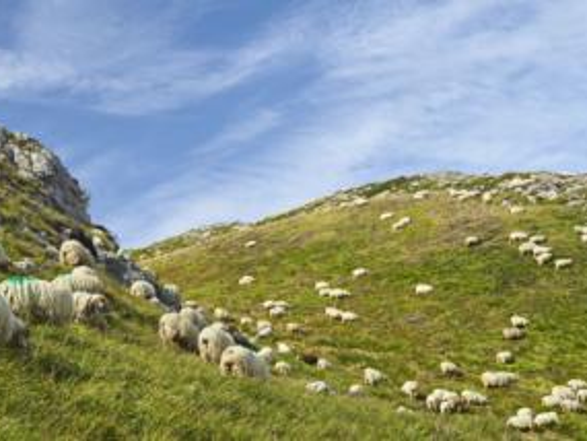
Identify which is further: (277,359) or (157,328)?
(277,359)

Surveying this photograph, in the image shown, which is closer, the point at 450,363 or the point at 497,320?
the point at 450,363

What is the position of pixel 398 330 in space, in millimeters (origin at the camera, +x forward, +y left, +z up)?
(50651, -6063, -6496)

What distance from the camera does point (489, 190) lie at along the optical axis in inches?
3191

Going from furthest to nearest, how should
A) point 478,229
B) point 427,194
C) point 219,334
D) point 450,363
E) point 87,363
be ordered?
1. point 427,194
2. point 478,229
3. point 450,363
4. point 219,334
5. point 87,363

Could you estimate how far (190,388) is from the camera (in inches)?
532

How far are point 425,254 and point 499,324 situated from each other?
13993 mm

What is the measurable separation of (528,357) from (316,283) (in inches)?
750

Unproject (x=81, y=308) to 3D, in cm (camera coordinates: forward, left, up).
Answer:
(1987, 515, -214)

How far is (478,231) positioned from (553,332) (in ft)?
59.0

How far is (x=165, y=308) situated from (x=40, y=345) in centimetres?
1969

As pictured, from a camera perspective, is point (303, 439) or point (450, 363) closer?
point (303, 439)

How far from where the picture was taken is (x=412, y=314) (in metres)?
53.6

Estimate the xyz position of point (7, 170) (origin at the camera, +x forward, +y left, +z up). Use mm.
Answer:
(46248, 16380, 2905)

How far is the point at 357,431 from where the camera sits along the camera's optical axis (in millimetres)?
15831

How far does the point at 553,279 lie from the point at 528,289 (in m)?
2.02

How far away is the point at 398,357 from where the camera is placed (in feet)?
147

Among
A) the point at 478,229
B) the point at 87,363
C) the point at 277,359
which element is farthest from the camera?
the point at 478,229

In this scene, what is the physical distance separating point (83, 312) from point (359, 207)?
6253cm

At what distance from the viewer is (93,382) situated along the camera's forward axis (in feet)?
38.1

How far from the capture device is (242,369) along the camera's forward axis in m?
21.2

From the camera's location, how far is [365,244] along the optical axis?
2736 inches

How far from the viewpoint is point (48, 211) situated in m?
41.1
